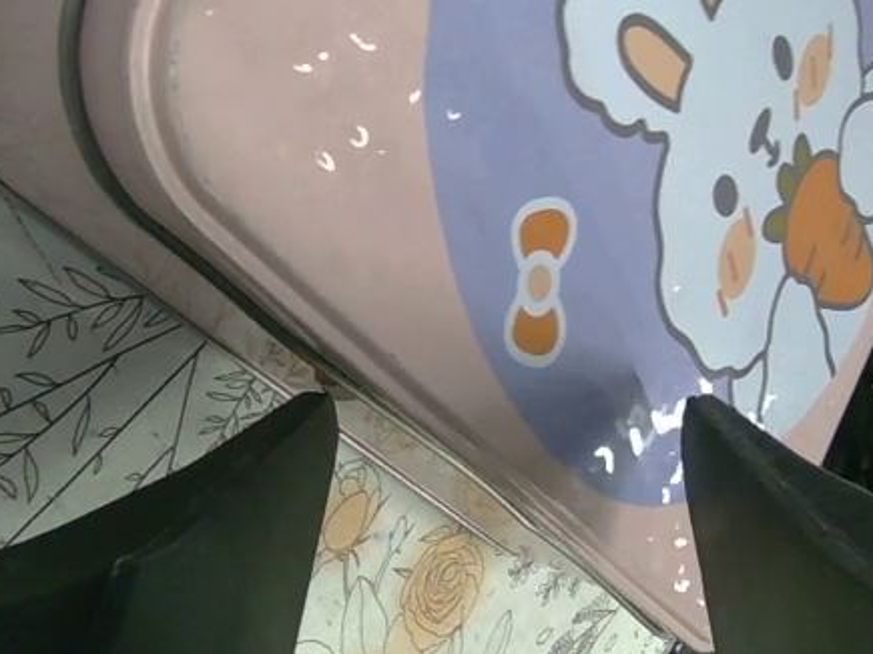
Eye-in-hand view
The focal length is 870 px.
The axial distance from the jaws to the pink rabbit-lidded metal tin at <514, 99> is 1.5 centimeters.
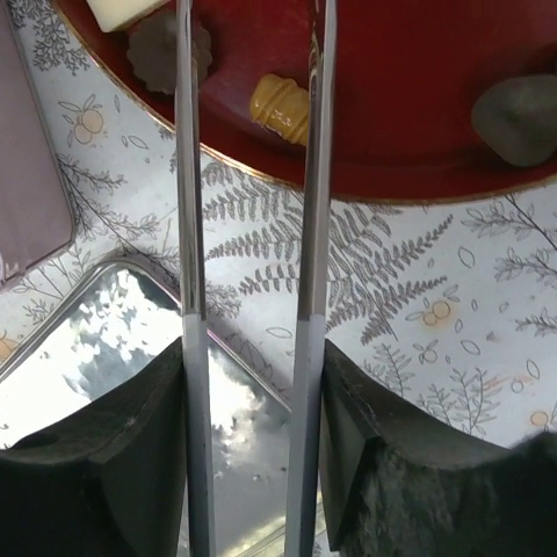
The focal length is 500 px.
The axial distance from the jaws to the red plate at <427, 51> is 10.7 centimeters.
